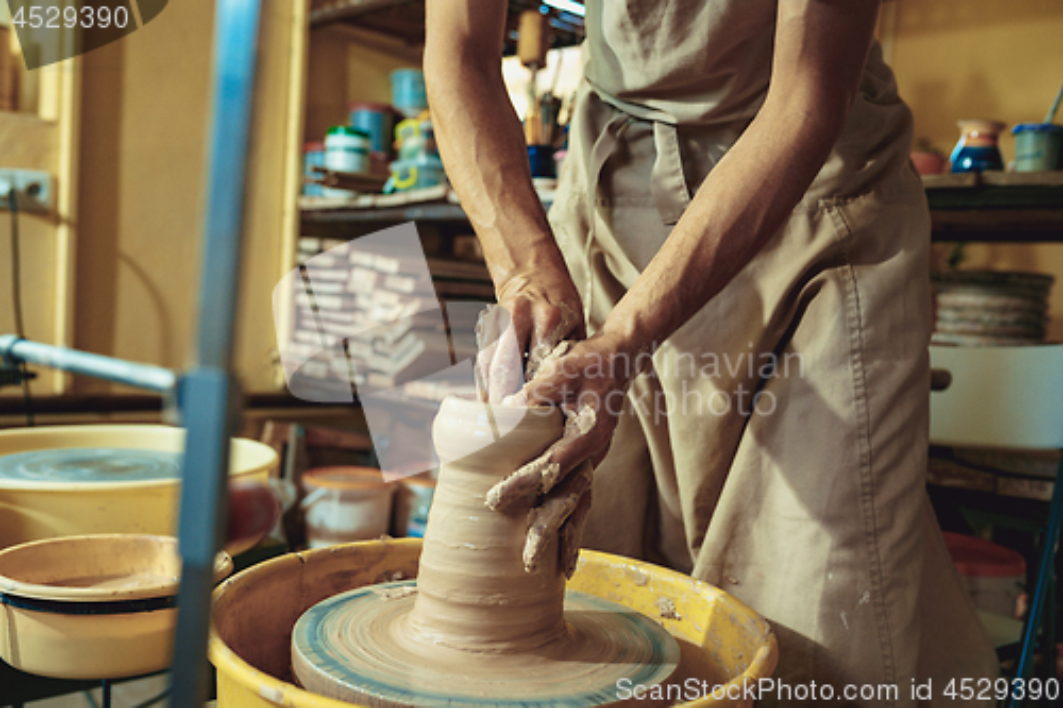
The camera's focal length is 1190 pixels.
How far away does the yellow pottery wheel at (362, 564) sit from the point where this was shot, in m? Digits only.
1.225
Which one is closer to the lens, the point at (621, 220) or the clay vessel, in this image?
clay vessel
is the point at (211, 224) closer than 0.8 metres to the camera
yes
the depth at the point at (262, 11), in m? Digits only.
0.625
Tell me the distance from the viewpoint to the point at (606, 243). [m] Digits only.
1.358
